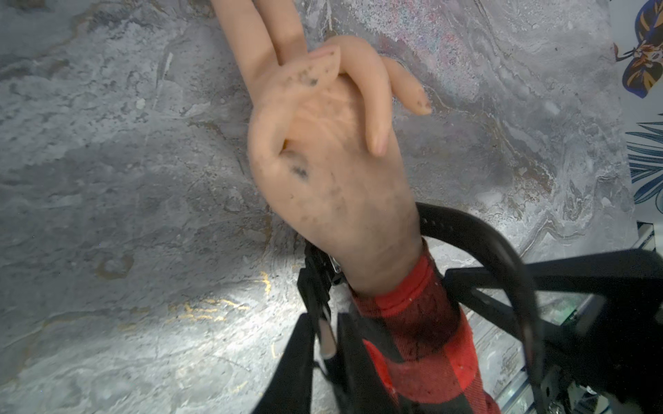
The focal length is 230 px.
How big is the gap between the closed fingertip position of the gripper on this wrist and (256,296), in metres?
0.063

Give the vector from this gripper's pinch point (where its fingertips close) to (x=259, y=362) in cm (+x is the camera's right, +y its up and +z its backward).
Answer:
(-4.1, -4.5, -4.7)

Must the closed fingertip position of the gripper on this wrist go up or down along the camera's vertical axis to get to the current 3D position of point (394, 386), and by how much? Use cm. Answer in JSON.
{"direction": "down", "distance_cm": 4.5}

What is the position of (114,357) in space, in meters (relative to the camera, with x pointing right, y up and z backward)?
(-0.104, -0.075, -0.114)

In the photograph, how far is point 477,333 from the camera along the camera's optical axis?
0.221m

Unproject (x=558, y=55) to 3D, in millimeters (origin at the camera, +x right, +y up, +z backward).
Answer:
(285, 161, -283)

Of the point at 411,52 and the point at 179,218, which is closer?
the point at 179,218

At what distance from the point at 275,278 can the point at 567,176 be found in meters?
0.373

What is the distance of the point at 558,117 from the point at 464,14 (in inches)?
7.14

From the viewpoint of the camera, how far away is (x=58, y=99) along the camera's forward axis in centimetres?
10.6

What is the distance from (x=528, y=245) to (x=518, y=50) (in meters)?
0.199

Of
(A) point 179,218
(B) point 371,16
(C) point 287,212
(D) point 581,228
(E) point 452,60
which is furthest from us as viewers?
(D) point 581,228

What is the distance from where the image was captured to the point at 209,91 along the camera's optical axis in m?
0.130

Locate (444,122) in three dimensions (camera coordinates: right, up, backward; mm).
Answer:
(104, 60, -204)

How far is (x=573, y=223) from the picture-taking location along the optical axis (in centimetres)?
29.6

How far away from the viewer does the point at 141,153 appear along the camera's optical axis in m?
0.118

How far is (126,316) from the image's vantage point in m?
0.116

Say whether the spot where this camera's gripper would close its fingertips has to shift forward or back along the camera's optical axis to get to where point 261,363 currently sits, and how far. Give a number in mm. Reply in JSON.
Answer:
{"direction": "forward", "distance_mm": 47}

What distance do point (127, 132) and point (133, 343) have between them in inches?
3.92

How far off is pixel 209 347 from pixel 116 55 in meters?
0.151

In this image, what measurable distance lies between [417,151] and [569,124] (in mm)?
258

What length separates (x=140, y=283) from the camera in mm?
118

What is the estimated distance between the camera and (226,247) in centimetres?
13.4

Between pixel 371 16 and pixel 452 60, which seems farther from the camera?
pixel 452 60

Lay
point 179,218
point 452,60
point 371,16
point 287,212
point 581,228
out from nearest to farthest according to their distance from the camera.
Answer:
1. point 287,212
2. point 179,218
3. point 371,16
4. point 452,60
5. point 581,228

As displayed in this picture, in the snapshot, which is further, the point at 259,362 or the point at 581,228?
the point at 581,228

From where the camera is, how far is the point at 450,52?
208 mm
